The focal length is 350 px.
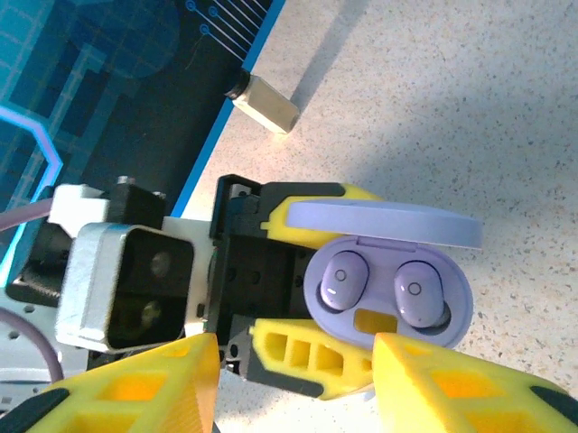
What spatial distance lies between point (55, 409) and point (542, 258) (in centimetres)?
29.2

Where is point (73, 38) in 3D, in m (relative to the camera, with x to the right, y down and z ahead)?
(-0.334, -0.281, 0.540)

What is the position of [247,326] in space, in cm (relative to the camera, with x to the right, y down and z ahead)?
(-1.8, 4.5, 15.1)

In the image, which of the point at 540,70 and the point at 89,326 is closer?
the point at 89,326

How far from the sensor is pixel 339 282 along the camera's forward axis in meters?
0.125

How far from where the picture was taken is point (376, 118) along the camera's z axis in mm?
404

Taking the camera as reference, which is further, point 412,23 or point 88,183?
point 88,183

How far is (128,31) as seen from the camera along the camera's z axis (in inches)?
22.86

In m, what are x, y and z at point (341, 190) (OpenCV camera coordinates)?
(0.021, -0.012, 0.145)

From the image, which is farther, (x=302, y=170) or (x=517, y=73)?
(x=302, y=170)

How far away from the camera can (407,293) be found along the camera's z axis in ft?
0.371

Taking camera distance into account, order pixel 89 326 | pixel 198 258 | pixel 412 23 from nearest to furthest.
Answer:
pixel 89 326 → pixel 198 258 → pixel 412 23

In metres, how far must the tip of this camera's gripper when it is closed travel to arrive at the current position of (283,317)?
0.094

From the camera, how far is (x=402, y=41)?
16.42 inches

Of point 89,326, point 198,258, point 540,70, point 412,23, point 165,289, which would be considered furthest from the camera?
point 412,23

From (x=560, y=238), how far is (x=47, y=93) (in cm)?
67.0

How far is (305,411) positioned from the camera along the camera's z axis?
1.117ft

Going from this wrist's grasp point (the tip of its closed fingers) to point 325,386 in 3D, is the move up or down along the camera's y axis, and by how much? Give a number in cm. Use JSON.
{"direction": "down", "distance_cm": 2.7}

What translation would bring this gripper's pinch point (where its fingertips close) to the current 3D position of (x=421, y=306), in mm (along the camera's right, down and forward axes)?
(40, -7, 19)

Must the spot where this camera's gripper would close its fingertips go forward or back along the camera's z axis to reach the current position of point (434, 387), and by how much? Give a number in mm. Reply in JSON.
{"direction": "back", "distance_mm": 30}

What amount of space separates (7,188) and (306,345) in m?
0.609

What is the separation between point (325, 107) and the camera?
47.4cm

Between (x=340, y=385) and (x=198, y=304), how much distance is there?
0.080m

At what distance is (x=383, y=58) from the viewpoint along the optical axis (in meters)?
0.429

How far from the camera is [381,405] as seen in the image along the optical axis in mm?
87

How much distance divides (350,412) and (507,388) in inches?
11.18

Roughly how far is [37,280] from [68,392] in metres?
0.145
